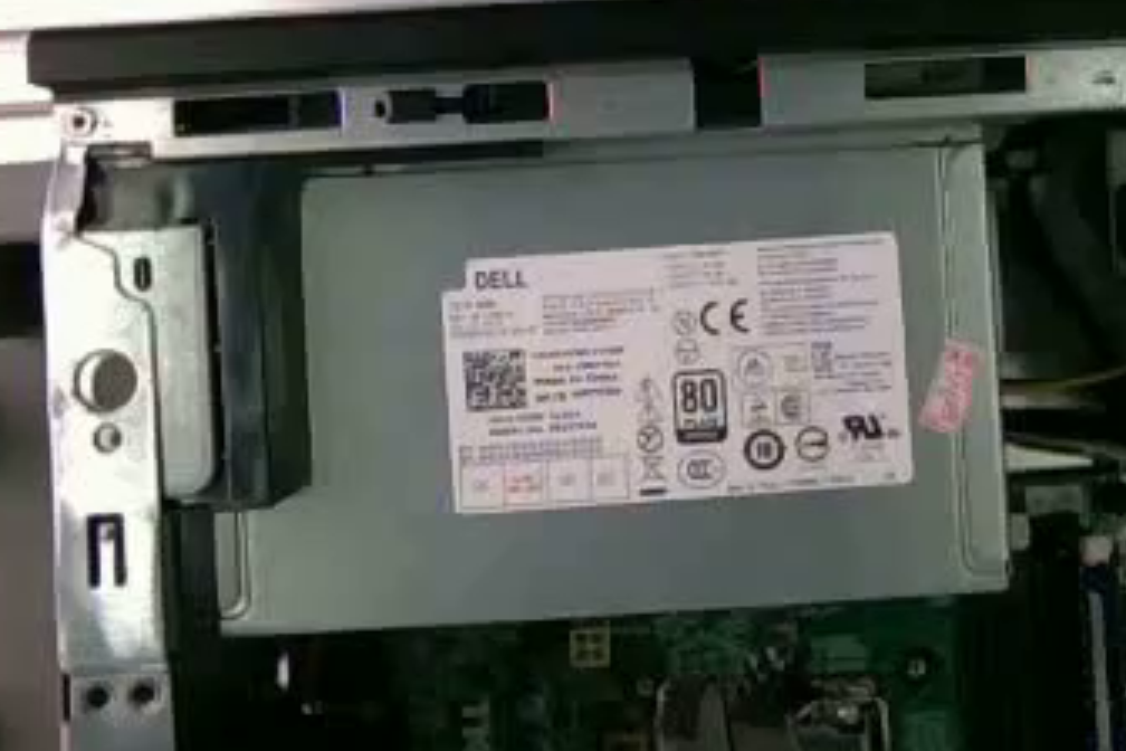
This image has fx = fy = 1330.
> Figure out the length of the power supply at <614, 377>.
11.6 centimetres
